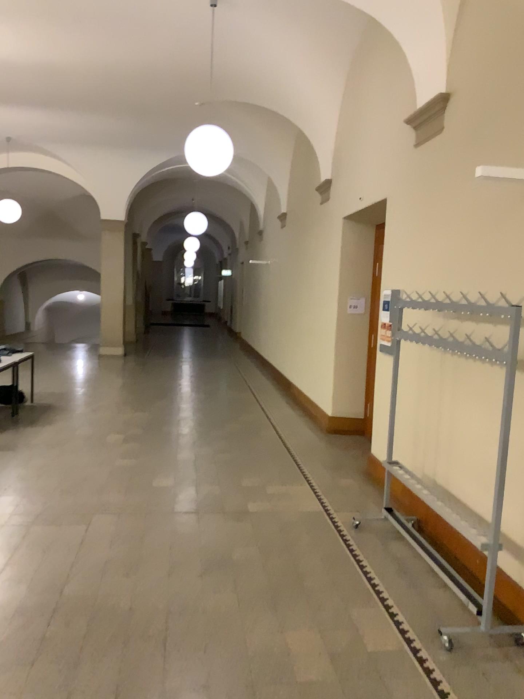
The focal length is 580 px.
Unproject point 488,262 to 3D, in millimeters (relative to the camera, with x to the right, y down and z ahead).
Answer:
(1403, -491, 3566)

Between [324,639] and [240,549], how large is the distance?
1065mm

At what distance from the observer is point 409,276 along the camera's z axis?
16.0 feet

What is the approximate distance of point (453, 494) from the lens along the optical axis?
3859mm

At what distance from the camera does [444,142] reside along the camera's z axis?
425cm

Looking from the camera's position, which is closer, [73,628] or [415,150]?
[73,628]

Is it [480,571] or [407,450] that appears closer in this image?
[480,571]

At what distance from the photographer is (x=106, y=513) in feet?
14.4

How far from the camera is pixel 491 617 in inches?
118

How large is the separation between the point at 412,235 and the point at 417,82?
118 cm

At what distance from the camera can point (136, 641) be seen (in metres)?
2.86

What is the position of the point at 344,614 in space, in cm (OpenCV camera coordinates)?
(46, 150, 319)

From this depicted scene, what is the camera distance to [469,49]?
3.89 m

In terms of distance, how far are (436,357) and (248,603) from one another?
2174mm

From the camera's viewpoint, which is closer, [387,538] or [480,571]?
[480,571]

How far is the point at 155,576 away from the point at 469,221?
119 inches

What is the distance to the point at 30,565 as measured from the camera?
3.54 m

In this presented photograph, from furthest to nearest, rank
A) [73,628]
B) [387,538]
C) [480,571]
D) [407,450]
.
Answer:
[407,450]
[387,538]
[480,571]
[73,628]

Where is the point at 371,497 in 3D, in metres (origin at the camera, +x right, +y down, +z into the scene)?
(0.94, 1.33, 4.96)

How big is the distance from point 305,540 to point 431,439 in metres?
1.22

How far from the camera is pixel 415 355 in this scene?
4371 mm

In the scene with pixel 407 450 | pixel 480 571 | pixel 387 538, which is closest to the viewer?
pixel 480 571

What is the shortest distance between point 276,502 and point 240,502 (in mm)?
291
